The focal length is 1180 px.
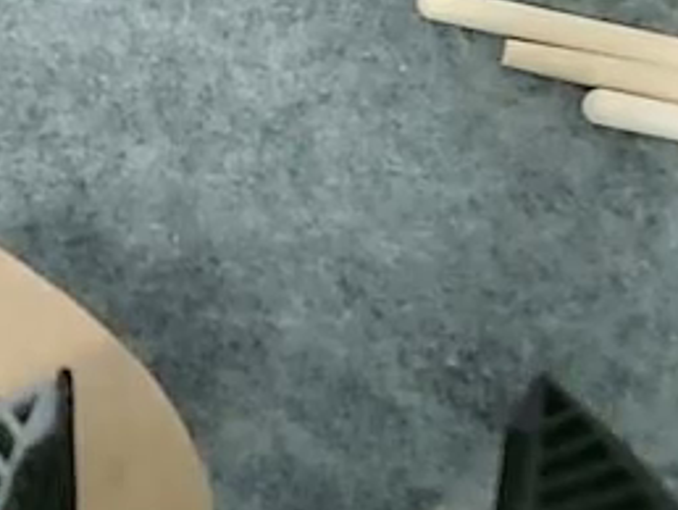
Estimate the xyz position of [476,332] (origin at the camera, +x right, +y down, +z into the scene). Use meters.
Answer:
(0.018, 0.010, 0.166)

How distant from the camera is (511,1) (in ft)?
0.568

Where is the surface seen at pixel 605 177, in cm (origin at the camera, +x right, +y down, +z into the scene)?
(3.6, -1.1, 17.1)

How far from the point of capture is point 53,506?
11.2cm

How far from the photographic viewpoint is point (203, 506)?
138 millimetres

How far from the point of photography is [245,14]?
16.7cm

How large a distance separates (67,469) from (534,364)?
0.238 ft

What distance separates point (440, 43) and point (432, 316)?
1.51 inches

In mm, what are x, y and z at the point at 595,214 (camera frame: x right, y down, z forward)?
(34, -6, 170)

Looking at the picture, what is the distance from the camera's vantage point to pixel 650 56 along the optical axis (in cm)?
17.0

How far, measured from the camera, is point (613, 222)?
0.559ft

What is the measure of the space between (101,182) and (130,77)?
0.016 metres

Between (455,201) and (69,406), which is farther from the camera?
(455,201)

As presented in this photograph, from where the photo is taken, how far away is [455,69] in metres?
0.170

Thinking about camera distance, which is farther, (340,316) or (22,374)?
(340,316)

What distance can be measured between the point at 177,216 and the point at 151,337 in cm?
1.7

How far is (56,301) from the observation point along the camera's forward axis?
0.133m

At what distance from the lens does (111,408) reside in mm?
129

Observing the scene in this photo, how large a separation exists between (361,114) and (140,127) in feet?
0.101

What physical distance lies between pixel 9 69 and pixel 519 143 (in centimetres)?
7.2

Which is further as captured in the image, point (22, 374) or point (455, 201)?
point (455, 201)
